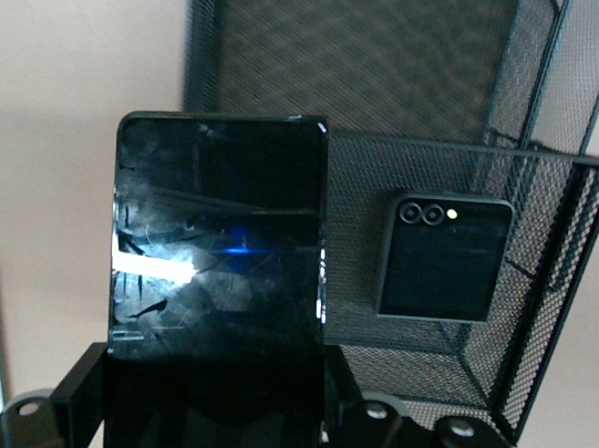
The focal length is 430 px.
the phone at (445, 239) - width: 3 inches
distance camera to the phone at (445, 239): 10 inches
